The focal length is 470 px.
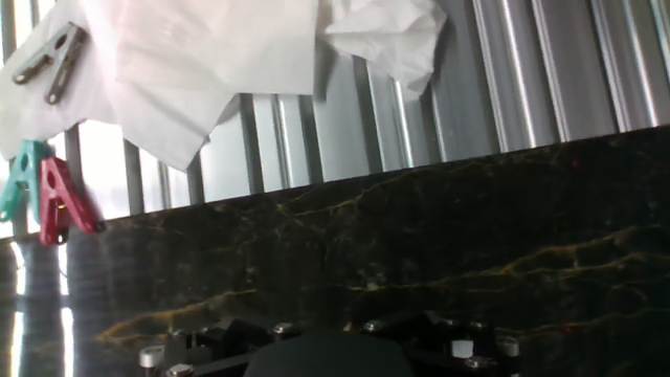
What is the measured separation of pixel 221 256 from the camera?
1.004 feet

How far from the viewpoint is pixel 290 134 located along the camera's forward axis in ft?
1.034

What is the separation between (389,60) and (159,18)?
0.157 m

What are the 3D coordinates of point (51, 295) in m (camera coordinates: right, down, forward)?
(-0.185, 0.072, 0.307)

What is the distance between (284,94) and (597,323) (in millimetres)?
246

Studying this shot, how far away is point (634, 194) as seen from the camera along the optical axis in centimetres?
30.1

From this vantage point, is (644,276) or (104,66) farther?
(104,66)

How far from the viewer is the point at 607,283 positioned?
0.295m

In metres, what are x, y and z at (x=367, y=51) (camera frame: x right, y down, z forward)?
(0.020, -0.087, 0.313)

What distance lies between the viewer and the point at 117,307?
304 millimetres

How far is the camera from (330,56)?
12.61 inches

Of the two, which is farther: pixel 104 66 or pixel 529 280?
pixel 104 66

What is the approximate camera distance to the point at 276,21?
12.33 inches

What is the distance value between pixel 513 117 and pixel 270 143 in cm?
16.1

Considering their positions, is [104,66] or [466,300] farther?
[104,66]

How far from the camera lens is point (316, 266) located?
0.303 m

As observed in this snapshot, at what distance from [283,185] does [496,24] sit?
17.9 centimetres

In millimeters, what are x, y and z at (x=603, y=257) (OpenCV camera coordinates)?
(166, 46, 297)

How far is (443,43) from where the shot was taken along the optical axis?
31.8 cm

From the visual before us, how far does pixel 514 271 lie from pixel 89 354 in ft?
0.898

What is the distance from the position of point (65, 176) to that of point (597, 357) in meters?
0.355
